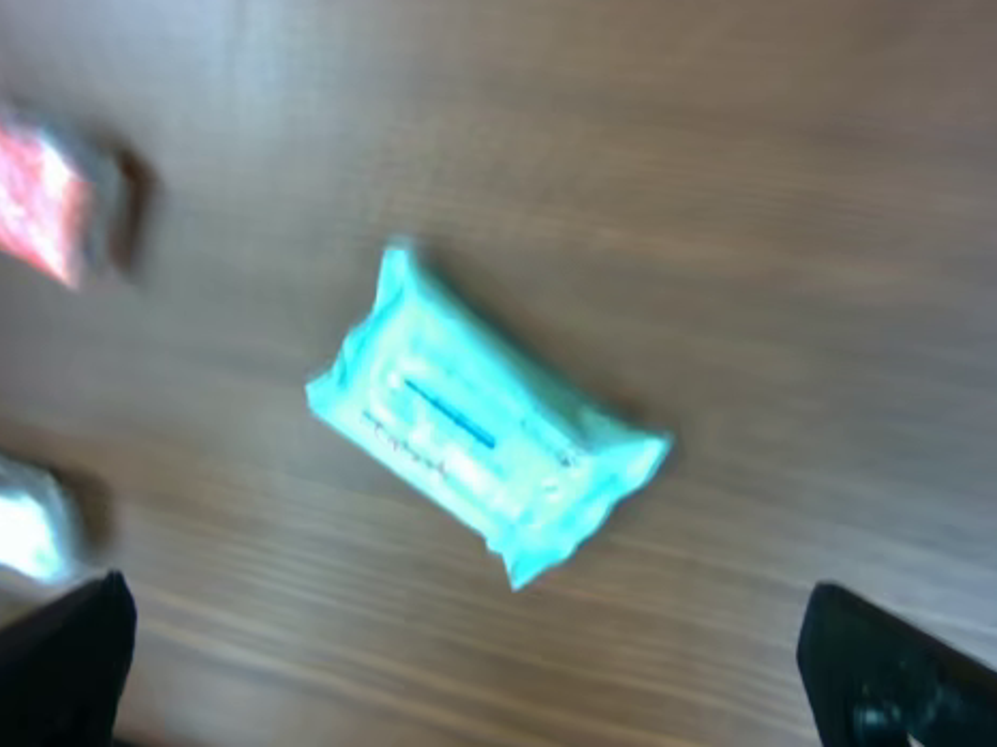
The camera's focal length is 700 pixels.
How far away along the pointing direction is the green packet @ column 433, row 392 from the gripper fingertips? 16.8 centimetres
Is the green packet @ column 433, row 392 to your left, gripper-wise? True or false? true
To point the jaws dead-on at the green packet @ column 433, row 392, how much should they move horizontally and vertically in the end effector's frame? left 1.4 centimetres and down 5.3 centimetres
